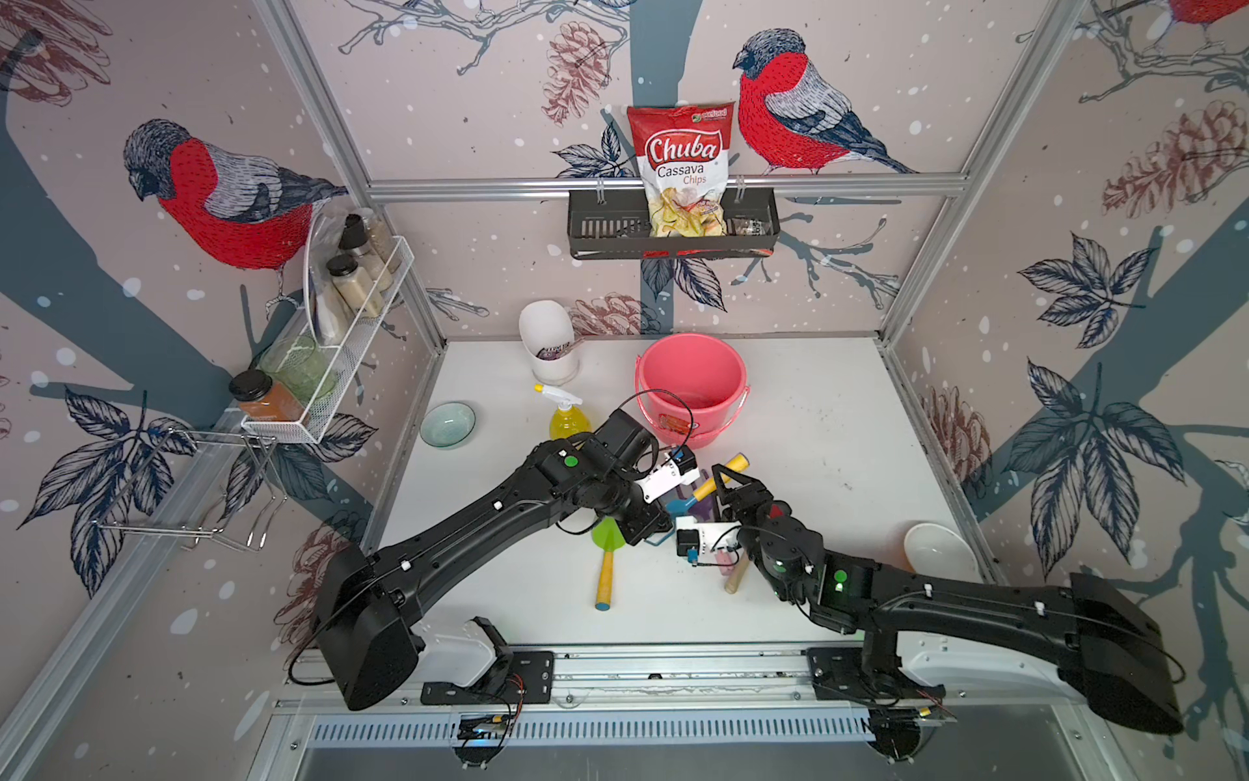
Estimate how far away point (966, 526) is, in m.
0.958
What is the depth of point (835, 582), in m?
0.581
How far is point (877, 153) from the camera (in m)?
0.940
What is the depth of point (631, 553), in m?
0.877
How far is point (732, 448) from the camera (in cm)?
101.7
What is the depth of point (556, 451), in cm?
55.1
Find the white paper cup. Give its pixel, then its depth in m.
(544, 324), 1.081 m
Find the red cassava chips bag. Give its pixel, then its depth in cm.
(684, 168), 83.5 cm
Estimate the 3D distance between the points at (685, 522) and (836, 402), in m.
0.602
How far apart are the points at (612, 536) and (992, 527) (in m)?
0.744
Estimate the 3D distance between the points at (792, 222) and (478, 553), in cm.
92.9
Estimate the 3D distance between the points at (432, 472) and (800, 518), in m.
0.751
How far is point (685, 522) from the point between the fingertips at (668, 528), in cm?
7.2
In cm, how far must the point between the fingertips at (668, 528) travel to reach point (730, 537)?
10.2
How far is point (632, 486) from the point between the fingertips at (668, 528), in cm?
13.2
